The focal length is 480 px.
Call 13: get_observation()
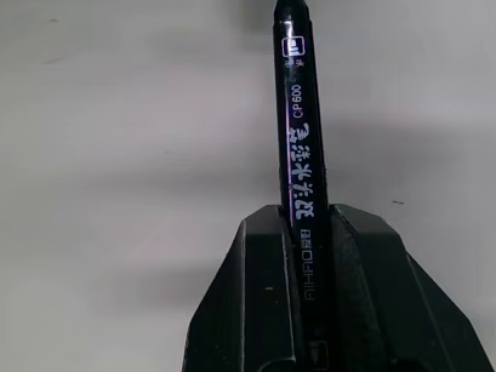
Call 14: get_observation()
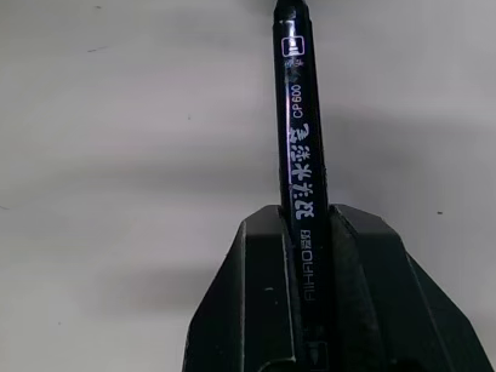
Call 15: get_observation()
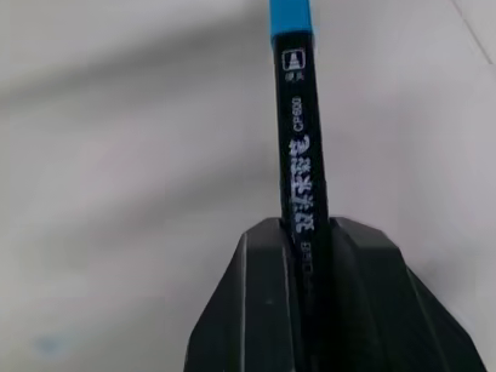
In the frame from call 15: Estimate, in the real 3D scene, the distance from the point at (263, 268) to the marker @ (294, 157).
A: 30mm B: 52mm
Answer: A
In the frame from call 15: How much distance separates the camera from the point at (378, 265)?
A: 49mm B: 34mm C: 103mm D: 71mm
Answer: D
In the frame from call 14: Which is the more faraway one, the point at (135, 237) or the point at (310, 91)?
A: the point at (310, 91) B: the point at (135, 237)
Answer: B
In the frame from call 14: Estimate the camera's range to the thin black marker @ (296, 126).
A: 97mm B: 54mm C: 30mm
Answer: A
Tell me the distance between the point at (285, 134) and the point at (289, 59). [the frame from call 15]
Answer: 18mm
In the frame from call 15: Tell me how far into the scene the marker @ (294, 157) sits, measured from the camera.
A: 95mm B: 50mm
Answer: A
